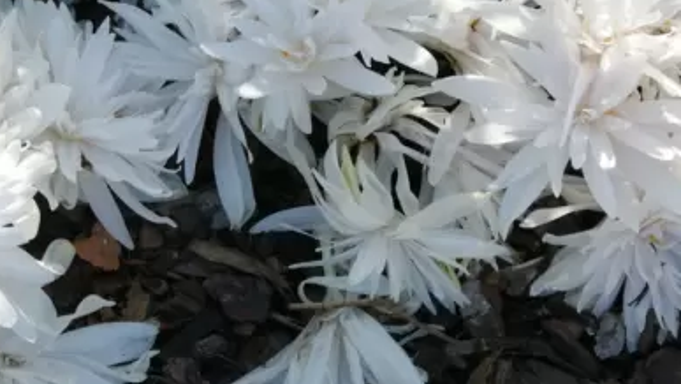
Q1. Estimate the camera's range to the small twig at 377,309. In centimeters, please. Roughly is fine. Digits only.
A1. 66

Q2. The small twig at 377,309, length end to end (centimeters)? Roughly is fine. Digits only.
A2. 6

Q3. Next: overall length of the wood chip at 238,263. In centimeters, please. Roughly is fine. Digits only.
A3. 4

